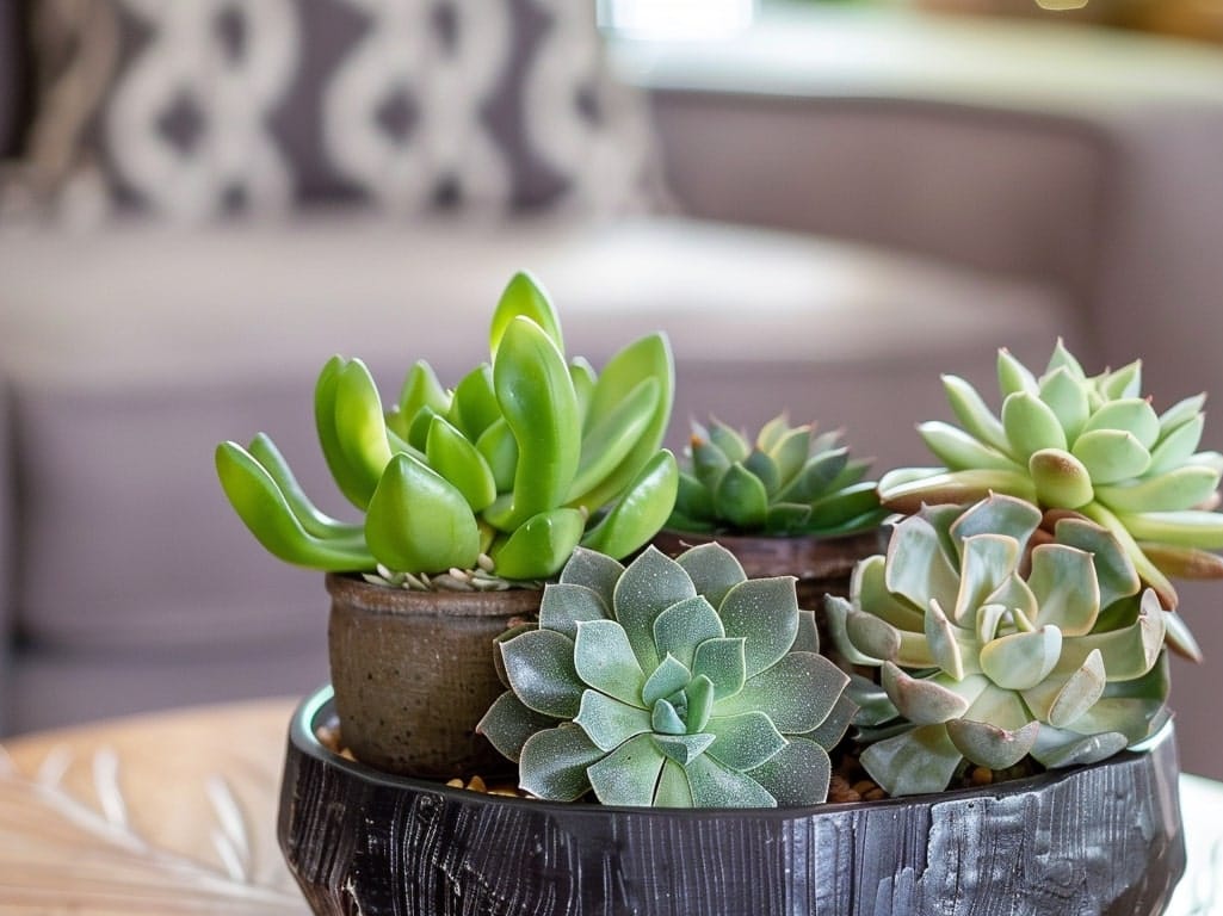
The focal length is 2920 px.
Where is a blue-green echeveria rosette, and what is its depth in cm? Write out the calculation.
Pixel: (671, 688)
Edges: (502, 676), (853, 706)
Size in the image = sqrt((853 - 502)**2 + (706 - 676)**2) = 352 px
Actual size ~ 9.8 cm
Distance = focal length * actual size / size in the image = 2920 * 9.8 / 352 = 81.3 cm
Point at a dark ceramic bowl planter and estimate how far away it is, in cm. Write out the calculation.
Pixel: (734, 902)
Edges: (308, 893), (1160, 909)
Size in the image = sqrt((1160 - 308)**2 + (909 - 893)**2) = 852 px
Actual size ~ 23.7 cm
Distance = focal length * actual size / size in the image = 2920 * 23.7 / 852 = 81.2 cm
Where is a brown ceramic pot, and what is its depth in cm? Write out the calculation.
Pixel: (791, 562)
Edges: (653, 542), (882, 550)
Size in the image = sqrt((882 - 653)**2 + (550 - 542)**2) = 229 px
Actual size ~ 7.2 cm
Distance = focal length * actual size / size in the image = 2920 * 7.2 / 229 = 91.8 cm
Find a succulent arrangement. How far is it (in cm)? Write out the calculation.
Pixel: (475, 463)
Edges: (236, 512), (665, 424)
Size in the image = sqrt((665 - 236)**2 + (512 - 424)**2) = 438 px
Actual size ~ 12.8 cm
Distance = focal length * actual size / size in the image = 2920 * 12.8 / 438 = 85.3 cm
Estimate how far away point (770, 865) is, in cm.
79.1
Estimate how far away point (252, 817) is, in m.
1.029
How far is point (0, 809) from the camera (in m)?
1.028
